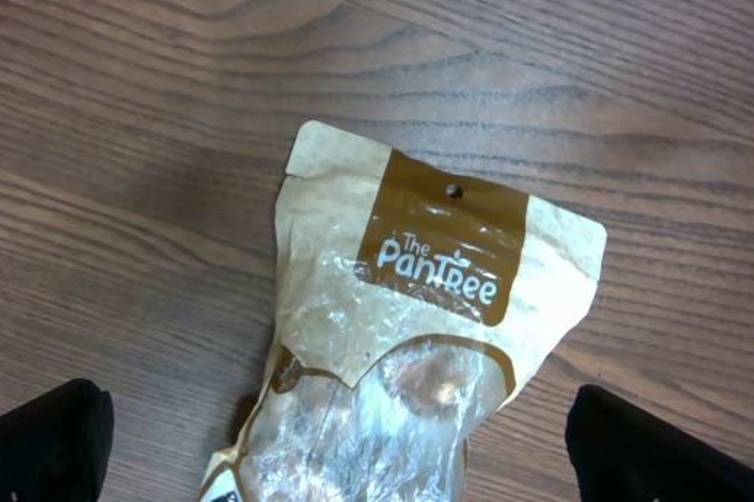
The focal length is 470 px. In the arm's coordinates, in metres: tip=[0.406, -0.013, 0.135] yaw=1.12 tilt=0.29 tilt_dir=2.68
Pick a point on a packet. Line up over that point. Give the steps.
Packet: pixel (440, 268)
Going straight down, the gripper lands at: (328, 274)
Gap right in the picture ≈ 0.048 m
Gap up in the picture ≈ 0.003 m
Picture right, in the arm's axes = (cos(yaw), sin(yaw)) = (cos(1.12), sin(1.12)) = (0.436, 0.900)
Picture up, in the arm's axes = (-sin(yaw), cos(yaw)) = (-0.900, 0.436)
Move = gap right × picture right + gap up × picture up = 0.048 × (0.436, 0.900) + 0.003 × (-0.900, 0.436) = (0.018, 0.045) m
Target = tip + move = (0.406, -0.013) + (0.018, 0.045) = (0.424, 0.032) m
Length of the move = √(0.018² + 0.045²) = 0.048 m
Lined up before moving (within 0.02 m)? 0.048 ≥ 0.02, so no
